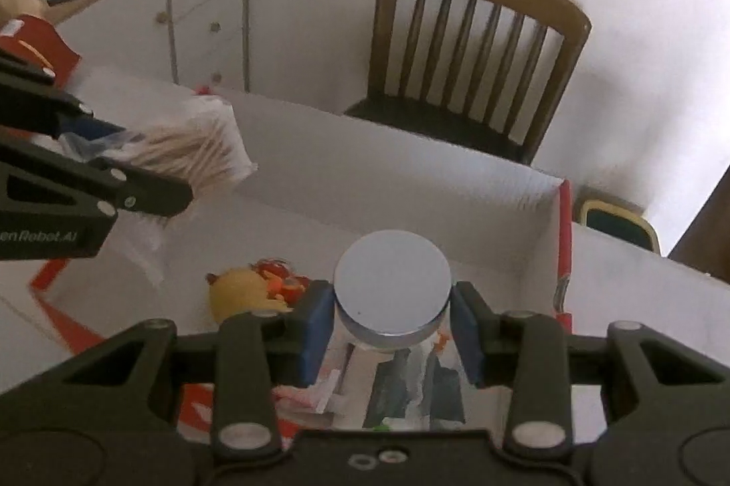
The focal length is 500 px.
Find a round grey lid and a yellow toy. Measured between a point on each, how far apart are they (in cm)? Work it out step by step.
Round grey lid: at (393, 285), depth ≈ 13.8 cm
Yellow toy: at (245, 289), depth ≈ 29.7 cm
Difference across the image ≈ 10.2 cm
Depth difference = 29.7 − 13.8 = 15.9 cm
Total distance = √(difference across the image² + depth difference²) = √(10.2² + 15.9²) = 18.9 cm
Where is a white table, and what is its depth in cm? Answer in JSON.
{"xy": [673, 302], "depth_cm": 39.3}
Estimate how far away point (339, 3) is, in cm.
110.3
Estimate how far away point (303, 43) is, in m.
1.194
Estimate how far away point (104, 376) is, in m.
0.072
